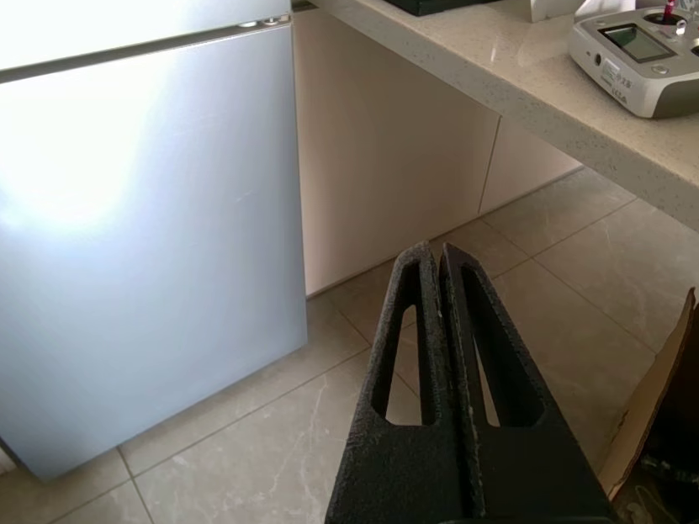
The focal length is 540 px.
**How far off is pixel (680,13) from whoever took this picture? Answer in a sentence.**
Seen from the camera, pixel (680,13) lies at a depth of 583 mm.

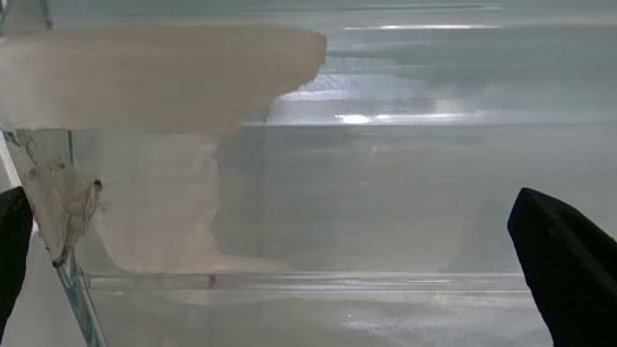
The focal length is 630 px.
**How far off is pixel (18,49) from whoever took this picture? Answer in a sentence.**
Seen from the camera, pixel (18,49) lies at a depth of 100 mm.

